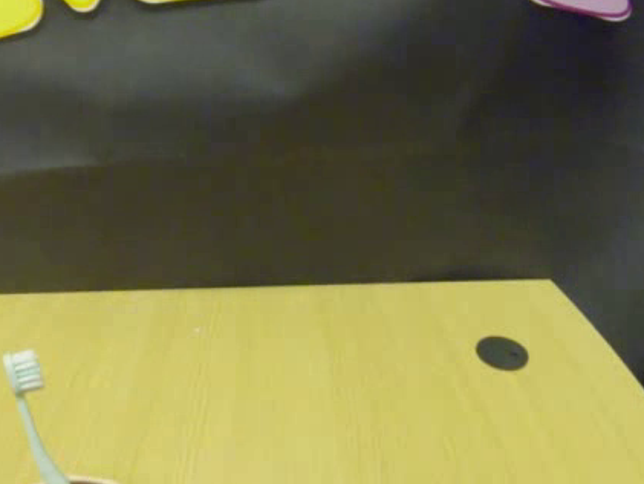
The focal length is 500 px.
depth of the surface at x=248, y=261 (m): 0.526
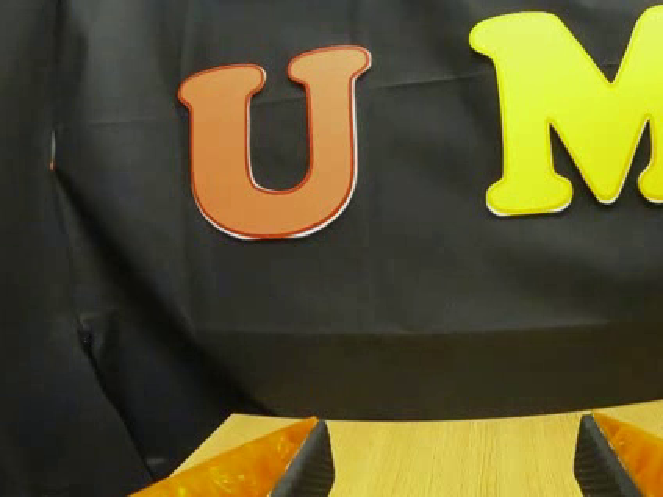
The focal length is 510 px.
depth of the surface at x=405, y=355 (m): 0.676
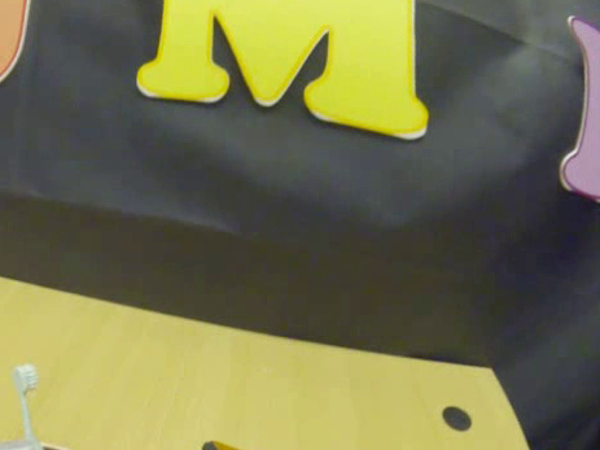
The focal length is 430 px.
depth of the surface at x=71, y=186 (m): 0.479
